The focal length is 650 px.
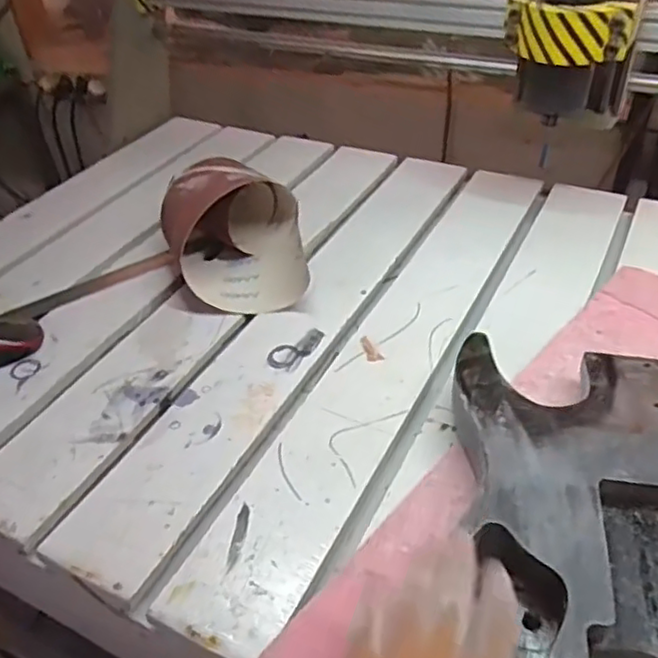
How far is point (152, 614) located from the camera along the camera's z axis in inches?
17.03

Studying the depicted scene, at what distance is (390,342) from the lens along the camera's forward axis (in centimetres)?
62.1

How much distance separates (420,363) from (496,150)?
56.0cm

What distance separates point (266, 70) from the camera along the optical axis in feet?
3.940

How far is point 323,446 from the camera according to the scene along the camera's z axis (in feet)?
1.749

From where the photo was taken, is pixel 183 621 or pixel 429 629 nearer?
pixel 429 629

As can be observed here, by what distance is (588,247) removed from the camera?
2.403 ft

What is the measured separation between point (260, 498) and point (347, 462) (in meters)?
0.074

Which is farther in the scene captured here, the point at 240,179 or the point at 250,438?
the point at 240,179

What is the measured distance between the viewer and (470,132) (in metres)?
1.027

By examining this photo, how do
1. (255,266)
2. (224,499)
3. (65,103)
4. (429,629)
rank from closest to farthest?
(429,629), (224,499), (255,266), (65,103)

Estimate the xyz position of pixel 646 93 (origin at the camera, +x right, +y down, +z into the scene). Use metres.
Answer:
(0.414, -0.307, 0.847)

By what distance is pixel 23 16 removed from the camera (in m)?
1.263

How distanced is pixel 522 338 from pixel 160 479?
0.354 meters

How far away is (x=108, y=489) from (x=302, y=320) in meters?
0.244

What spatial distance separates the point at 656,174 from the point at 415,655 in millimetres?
784

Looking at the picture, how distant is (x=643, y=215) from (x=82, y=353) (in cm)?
65.5

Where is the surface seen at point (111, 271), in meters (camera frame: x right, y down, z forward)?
(-0.248, -0.066, 0.741)

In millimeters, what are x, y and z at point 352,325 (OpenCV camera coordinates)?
(23, -3, 646)

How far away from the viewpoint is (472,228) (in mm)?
773

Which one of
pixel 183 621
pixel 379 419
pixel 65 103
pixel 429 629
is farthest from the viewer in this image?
pixel 65 103

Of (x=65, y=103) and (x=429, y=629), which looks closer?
(x=429, y=629)

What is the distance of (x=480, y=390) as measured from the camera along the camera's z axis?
0.493 meters
